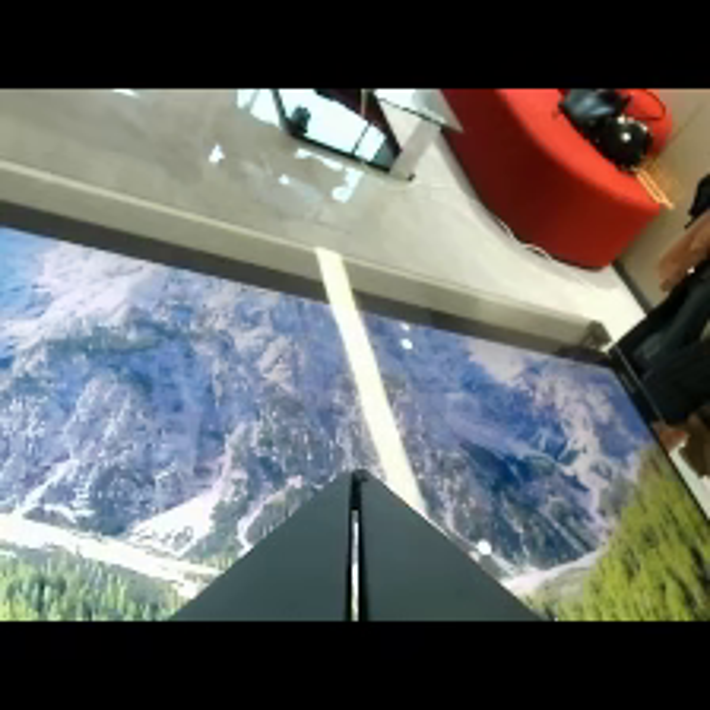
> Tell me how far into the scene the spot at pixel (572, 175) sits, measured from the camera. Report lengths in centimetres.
The camera is separated from the spot at pixel (572, 175) by 285.5 centimetres.
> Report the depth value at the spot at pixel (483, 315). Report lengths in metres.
The spot at pixel (483, 315) has a depth from the camera of 1.226 metres.
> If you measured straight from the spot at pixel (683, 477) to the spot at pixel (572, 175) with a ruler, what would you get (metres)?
The straight-line distance between the spot at pixel (683, 477) and the spot at pixel (572, 175) is 1.973 metres.
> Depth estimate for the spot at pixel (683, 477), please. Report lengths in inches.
The z-distance from the camera to the spot at pixel (683, 477) is 44.7 inches.
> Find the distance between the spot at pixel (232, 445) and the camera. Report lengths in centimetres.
The spot at pixel (232, 445) has a depth from the camera of 78.1 centimetres.
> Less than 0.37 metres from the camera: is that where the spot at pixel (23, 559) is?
No.
